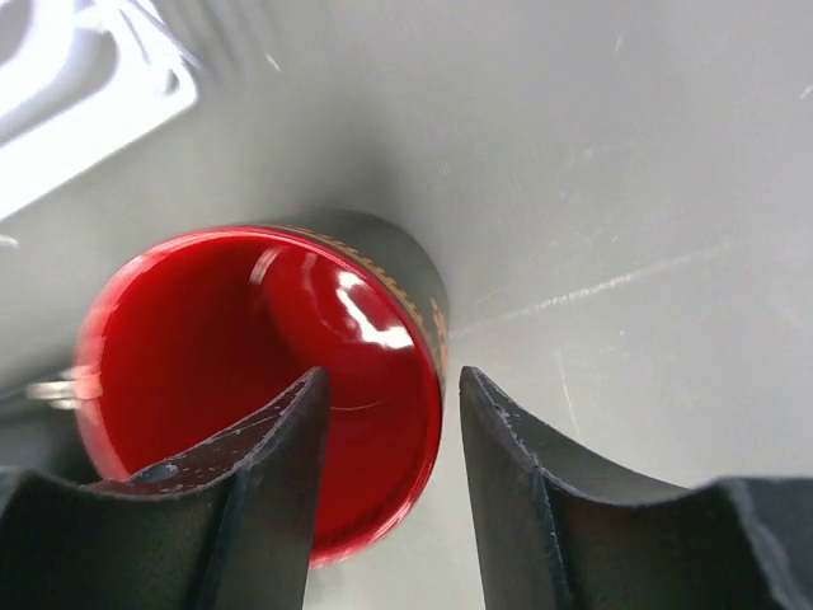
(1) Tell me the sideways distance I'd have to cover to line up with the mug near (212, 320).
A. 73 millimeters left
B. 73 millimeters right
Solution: A.
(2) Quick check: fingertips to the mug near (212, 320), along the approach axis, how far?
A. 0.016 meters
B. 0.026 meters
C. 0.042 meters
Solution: C.
